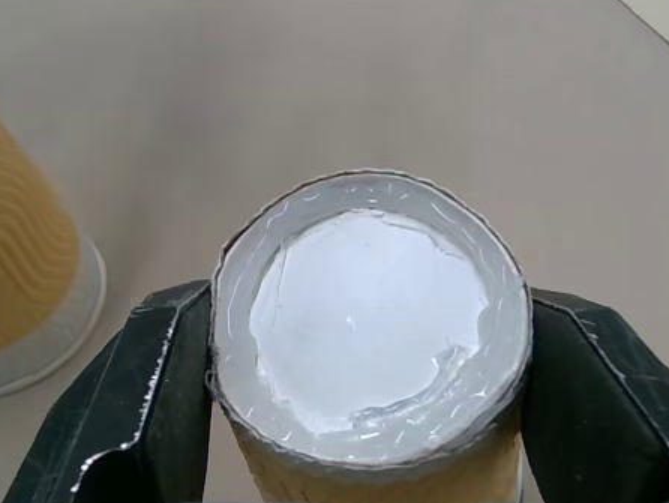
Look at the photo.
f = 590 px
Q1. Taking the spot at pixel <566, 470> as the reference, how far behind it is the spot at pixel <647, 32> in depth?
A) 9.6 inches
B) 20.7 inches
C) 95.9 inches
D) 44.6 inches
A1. A)

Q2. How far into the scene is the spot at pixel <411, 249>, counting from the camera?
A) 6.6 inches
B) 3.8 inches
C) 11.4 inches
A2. B)

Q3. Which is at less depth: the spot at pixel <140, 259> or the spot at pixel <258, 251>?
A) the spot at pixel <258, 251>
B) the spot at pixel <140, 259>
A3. A)

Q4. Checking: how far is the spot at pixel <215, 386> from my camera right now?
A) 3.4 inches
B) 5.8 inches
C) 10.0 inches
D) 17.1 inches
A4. A)

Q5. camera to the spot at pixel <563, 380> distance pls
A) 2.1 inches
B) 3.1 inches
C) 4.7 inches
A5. B)

